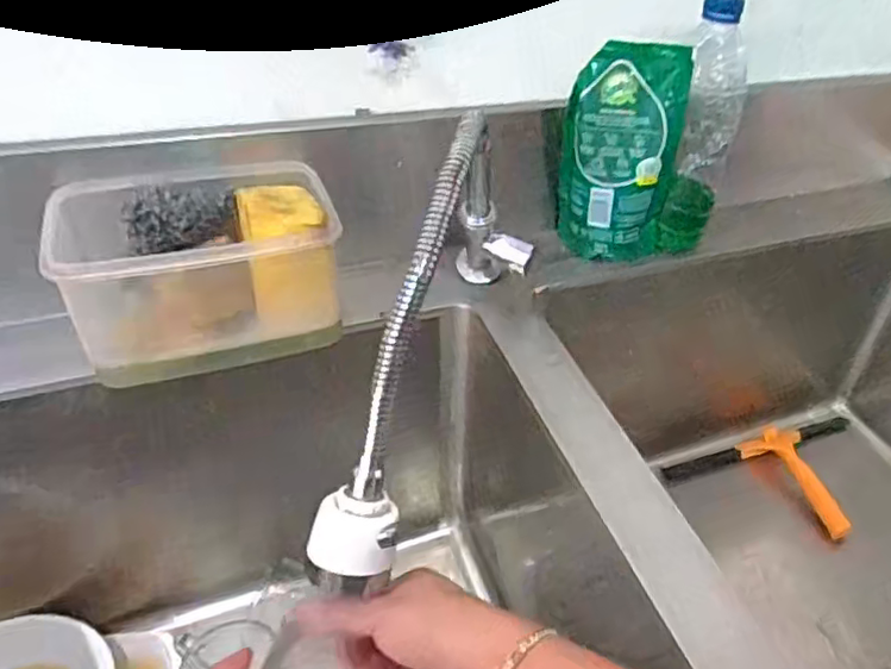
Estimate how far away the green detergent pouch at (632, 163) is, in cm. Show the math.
Opposite edges: (635, 40), (603, 261)
Real span ≈ 19.2 cm
Span in the image = √((635 - 603)² + (261 - 40)²) = 223 px
Focal length ≈ 710 px
Distance from the camera = focal length × real span / span in the image = 710 × 19.2 / 223 = 61.1 cm
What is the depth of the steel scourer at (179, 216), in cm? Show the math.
Opposite edges: (124, 223), (236, 211)
Real span ≈ 7.7 cm
Span in the image = √((236 - 124)² + (223 - 211)²) = 113 px
Distance from the camera = focal length × real span / span in the image = 710 × 7.7 / 113 = 48.4 cm
